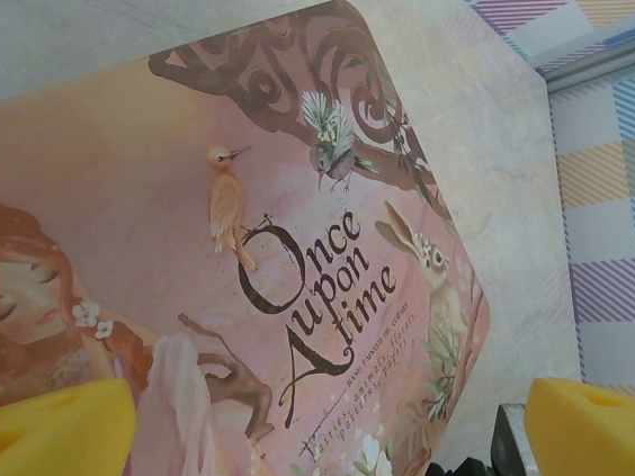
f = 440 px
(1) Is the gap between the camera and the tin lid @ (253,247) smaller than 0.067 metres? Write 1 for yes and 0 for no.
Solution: 0
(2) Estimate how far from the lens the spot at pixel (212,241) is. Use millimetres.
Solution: ~124 millimetres
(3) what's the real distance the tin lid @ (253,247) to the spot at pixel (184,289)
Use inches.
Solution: ~1.0 inches
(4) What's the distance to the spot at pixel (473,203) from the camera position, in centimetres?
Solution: ~43.0 centimetres
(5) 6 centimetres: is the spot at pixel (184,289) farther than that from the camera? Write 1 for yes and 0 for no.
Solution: 1
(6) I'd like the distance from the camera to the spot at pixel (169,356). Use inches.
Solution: ~4.4 inches
